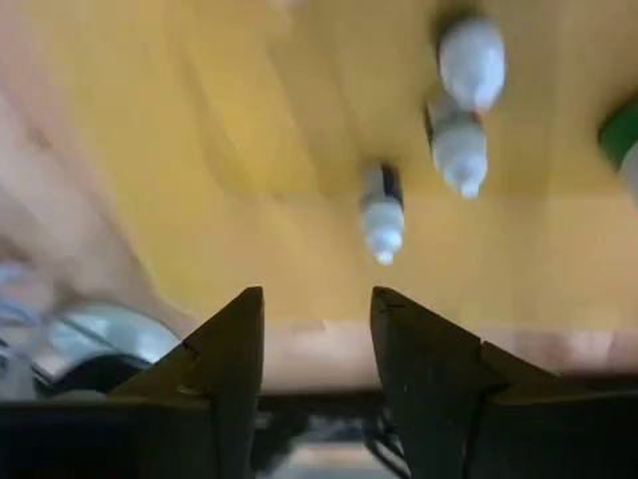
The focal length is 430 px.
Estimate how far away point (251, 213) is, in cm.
22.4
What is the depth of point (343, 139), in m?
0.187
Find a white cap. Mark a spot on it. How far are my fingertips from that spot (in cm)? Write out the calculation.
Where the fingertips would meet: pixel (326, 310), depth ≈ 10.9 cm
White cap: pixel (471, 57), depth ≈ 12.2 cm
Ahead = object depth - fingertip depth = 12.2 - 10.9 = 1.3 cm
Right of the fingertips ≈ 4.2 cm
Down from the fingertips ≈ -6.9 cm
Straight-line distance = √(ahead² + right² + down²) = √(1.3² + 4.2² + (-6.9)²) = 8.2 cm
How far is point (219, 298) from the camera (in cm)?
28.2
